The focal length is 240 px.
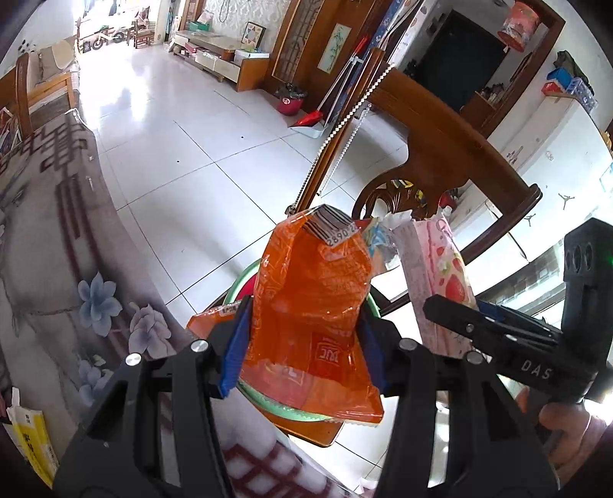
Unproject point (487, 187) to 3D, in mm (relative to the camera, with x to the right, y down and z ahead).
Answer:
(335, -98, 330)

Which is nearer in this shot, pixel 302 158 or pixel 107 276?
pixel 107 276

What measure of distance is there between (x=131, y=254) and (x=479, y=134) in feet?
1.81

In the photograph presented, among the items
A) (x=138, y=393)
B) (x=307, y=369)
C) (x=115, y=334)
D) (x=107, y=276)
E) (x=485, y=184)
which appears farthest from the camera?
(x=485, y=184)

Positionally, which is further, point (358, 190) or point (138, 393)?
point (358, 190)

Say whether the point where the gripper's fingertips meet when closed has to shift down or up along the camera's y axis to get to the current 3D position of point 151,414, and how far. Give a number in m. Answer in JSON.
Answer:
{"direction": "down", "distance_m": 0.020}

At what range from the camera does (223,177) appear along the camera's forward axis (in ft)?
4.22

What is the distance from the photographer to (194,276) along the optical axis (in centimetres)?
93.1

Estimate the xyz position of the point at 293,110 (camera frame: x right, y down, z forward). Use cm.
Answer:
(-10.2, -113.8, 184.9)

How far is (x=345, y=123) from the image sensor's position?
0.38 meters

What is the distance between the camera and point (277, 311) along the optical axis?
0.335ft

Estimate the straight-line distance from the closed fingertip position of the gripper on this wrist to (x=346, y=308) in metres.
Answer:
0.04

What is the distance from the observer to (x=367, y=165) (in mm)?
1878

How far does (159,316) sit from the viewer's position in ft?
0.62

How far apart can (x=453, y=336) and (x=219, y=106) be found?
2159 mm

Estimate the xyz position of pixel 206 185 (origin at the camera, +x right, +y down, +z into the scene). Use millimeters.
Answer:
(-551, -303, 1214)

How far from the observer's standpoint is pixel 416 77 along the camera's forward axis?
2.52 meters

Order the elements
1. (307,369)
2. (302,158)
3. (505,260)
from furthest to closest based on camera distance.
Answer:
(302,158)
(505,260)
(307,369)

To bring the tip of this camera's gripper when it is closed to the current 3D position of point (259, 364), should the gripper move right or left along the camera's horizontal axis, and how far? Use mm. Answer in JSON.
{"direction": "left", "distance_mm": 21}

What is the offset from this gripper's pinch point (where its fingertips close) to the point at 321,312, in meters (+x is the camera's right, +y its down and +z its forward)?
(0.007, -0.004, -0.032)

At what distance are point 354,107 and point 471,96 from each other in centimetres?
331.2

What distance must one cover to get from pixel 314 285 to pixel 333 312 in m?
0.01

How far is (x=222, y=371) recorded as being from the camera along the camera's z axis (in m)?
0.07

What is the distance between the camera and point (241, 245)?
109.3 cm

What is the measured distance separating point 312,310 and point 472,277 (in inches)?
62.06

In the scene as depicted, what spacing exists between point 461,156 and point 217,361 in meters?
0.45

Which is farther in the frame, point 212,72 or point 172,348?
point 212,72
